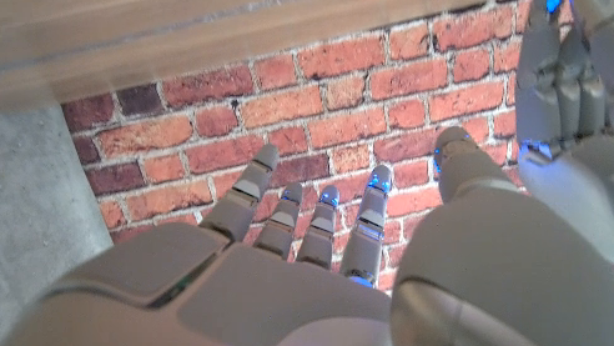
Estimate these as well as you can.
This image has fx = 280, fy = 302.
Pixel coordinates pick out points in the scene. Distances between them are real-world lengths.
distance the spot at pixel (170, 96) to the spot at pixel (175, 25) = 12 inches
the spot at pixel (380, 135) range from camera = 25 inches
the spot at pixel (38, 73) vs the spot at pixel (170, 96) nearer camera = the spot at pixel (38, 73)
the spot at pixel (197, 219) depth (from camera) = 27 inches
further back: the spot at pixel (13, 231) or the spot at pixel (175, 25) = the spot at pixel (13, 231)
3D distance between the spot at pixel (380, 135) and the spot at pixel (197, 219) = 19 inches
